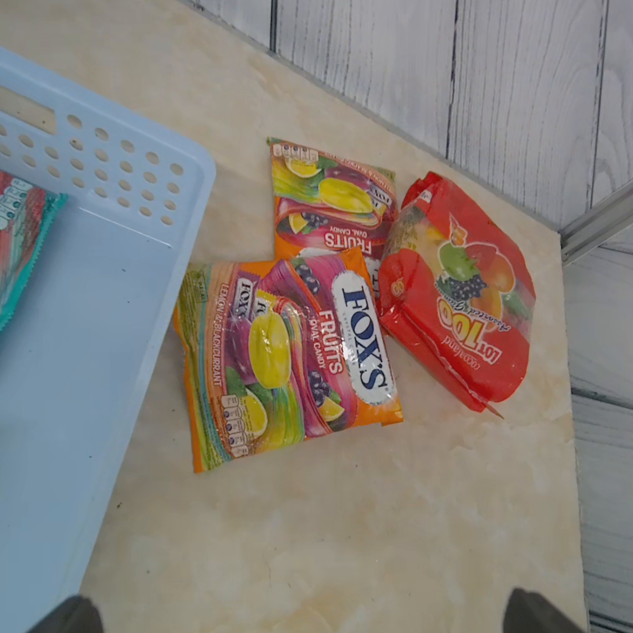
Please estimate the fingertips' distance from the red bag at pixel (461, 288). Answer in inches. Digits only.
11.5

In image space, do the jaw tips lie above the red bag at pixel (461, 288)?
no

